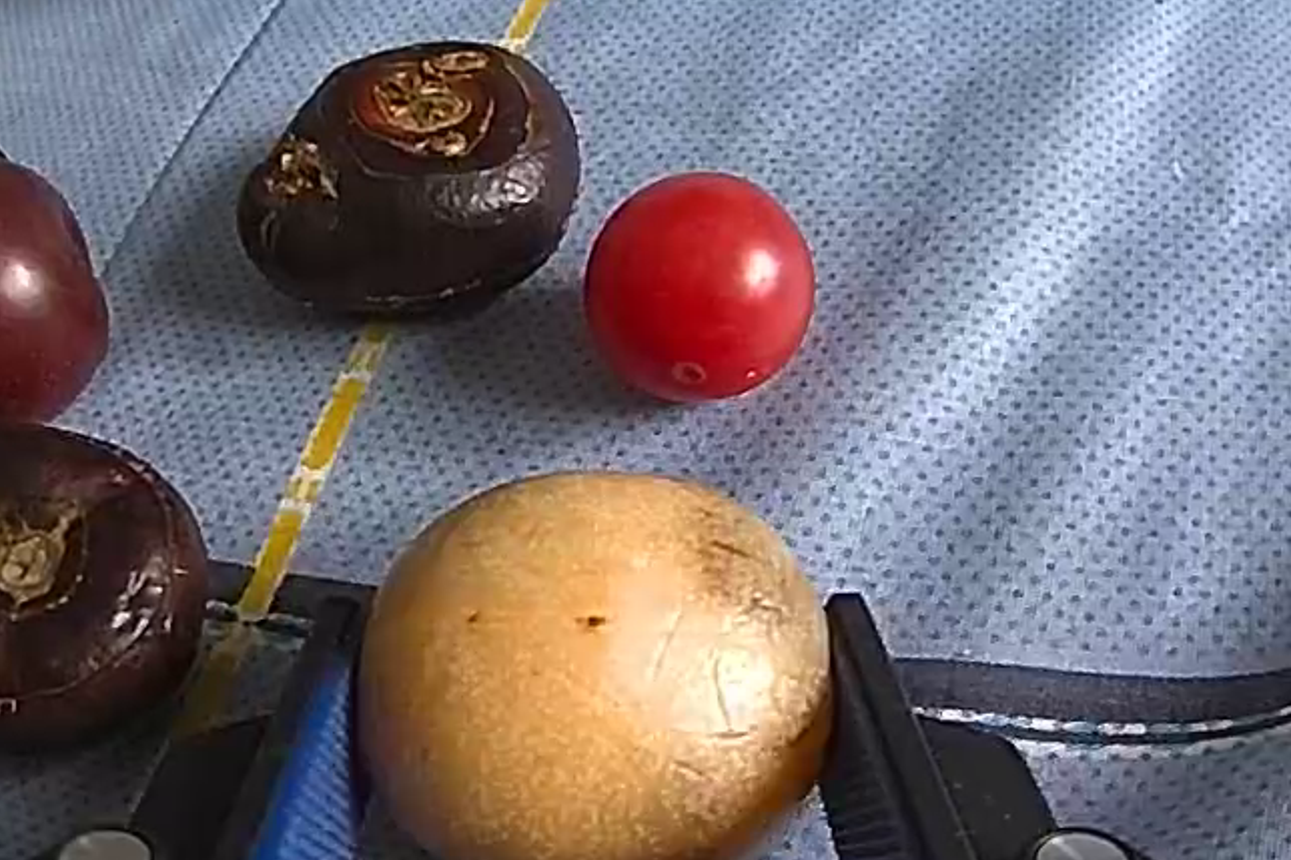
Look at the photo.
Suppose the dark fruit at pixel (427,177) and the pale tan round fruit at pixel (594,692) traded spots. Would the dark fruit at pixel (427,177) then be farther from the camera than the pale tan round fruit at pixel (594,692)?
no
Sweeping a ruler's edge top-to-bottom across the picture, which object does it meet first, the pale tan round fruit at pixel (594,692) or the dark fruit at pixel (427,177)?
the dark fruit
